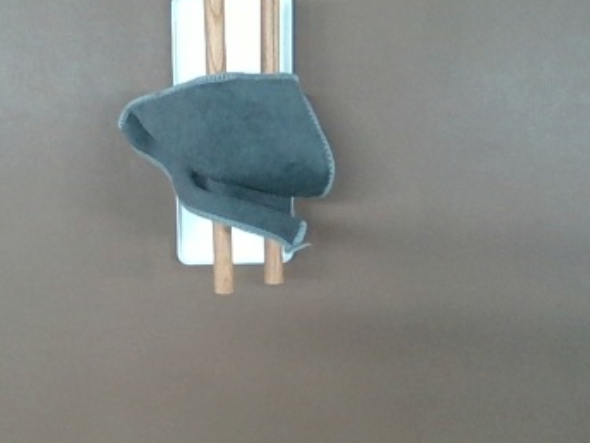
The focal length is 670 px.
At its longest, the towel measures roughly 0.171 m.
The towel has a width of 0.105 m.
Along the camera's viewing axis, the towel is 0.472 m out.
